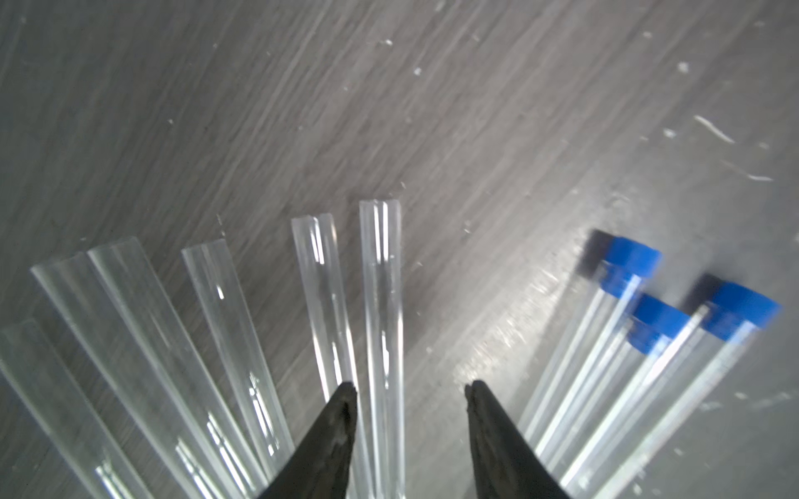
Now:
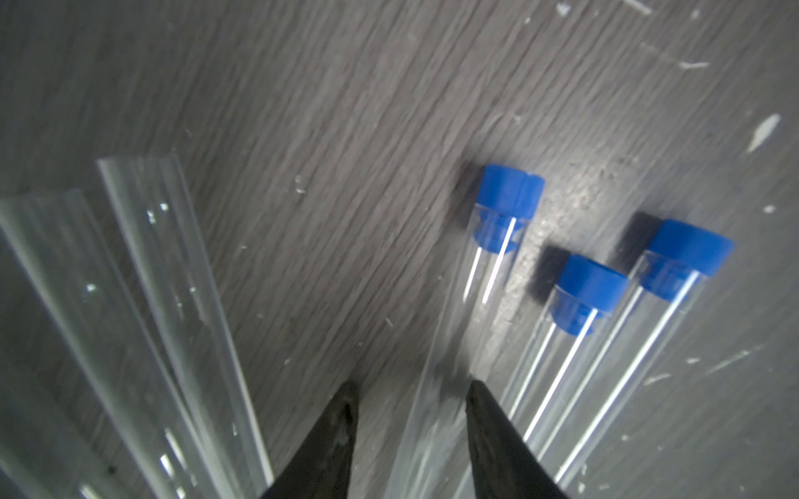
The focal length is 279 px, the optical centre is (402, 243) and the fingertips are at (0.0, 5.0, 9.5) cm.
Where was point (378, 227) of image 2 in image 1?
[516, 262]
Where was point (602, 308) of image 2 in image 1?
[671, 336]
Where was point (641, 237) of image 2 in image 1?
[706, 291]
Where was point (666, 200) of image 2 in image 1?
[729, 268]
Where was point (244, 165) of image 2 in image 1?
[433, 208]
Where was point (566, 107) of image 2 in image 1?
[663, 196]
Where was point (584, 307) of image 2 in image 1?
[655, 333]
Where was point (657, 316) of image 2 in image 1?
[715, 351]
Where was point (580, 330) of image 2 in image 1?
[650, 350]
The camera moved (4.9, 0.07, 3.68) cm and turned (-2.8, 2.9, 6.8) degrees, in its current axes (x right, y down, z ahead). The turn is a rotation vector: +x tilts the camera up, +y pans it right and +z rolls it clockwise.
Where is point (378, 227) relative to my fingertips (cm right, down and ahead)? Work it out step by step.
In image 1: (516, 262)
Lens distortion: small
Corrected for the turn = (516, 262) rotated by (2.8, -2.9, -6.8) degrees = (500, 236)
Parallax in x = 500 - 378 = 122 px
Pixels from centre = 500 - 402 = 98 px
Depth = (focal length · move right - pixels from centre · move ahead) / parallax = (279 · 4.9 - 98 · 3.68) / 122 = (1367.1 - 360.64) / 122 = 1006.46 / 122 = 8.2 cm
Right of the camera = (x - centre x) · depth / focal length = (378 - 402) · 8.2 / 279 = -0.7 cm
Down from the camera = (y - centre y) · depth / focal length = (227 - 243) · 8.2 / 279 = -0.5 cm
Offset = (right, down, depth) - fingertips = (-0.7, -0.5, 8.2) - (0.0, 5.0, 9.5) = (-0.7, -5.5, -1.3) cm
Would closing now pinch that exact spot? no
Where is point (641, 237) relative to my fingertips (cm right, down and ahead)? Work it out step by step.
In image 1: (706, 291)
Lens distortion: small
Corrected for the turn = (706, 291) rotated by (2.8, -2.9, -6.8) degrees = (678, 242)
Parallax in x = 678 - 641 = 37 px
Pixels from centre = 678 - 402 = 276 px
Depth = (focal length · move right - pixels from centre · move ahead) / parallax = (279 · 4.9 - 276 · 3.68) / 37 = (1367.1 - 1015.68) / 37 = 351.42 / 37 = 9.5 cm
Right of the camera = (x - centre x) · depth / focal length = (641 - 402) · 9.5 / 279 = 8.1 cm
Down from the camera = (y - centre y) · depth / focal length = (237 - 243) · 9.5 / 279 = -0.2 cm
Offset = (right, down, depth) - fingertips = (8.1, -0.2, 9.5) - (0.0, 5.0, 9.5) = (8.1, -5.2, 0.0) cm
Would closing now pinch that exact spot? no
